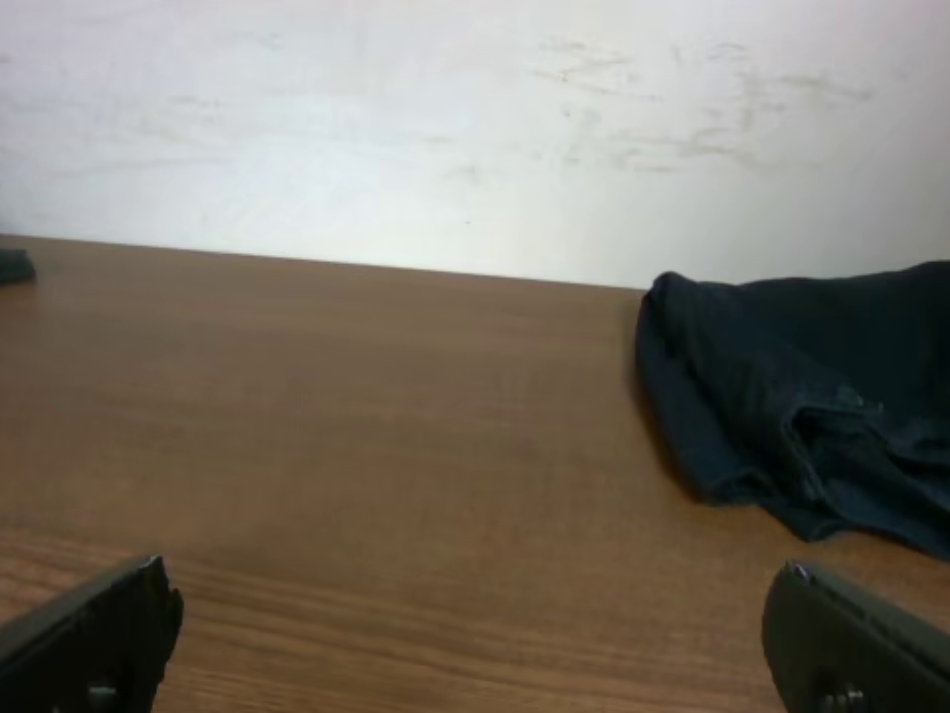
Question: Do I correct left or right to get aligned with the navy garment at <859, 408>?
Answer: right

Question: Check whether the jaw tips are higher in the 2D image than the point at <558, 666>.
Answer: yes

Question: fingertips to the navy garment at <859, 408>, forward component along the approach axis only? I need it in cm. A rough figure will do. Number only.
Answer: 24

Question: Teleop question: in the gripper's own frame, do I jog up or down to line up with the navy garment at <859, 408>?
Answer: down

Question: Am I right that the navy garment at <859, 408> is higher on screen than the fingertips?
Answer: yes

